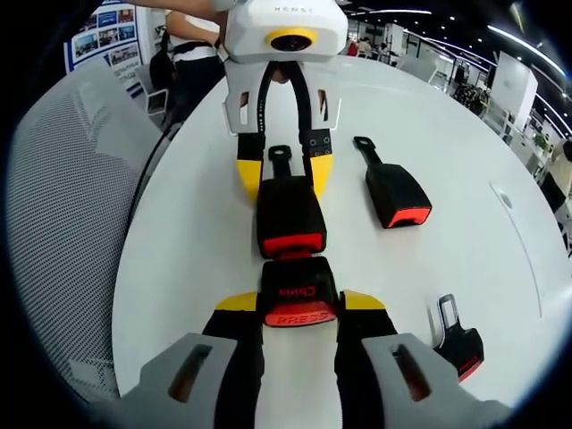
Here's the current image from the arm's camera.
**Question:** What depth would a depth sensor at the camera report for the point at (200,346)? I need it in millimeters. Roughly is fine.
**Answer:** 52 mm

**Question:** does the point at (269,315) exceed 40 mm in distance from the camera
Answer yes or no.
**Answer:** Yes

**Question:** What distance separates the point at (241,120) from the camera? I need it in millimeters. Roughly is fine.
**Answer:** 132 mm

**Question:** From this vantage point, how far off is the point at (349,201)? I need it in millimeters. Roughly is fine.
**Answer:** 183 mm

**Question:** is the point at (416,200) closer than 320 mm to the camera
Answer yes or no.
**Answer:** Yes

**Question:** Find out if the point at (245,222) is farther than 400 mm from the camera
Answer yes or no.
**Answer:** No

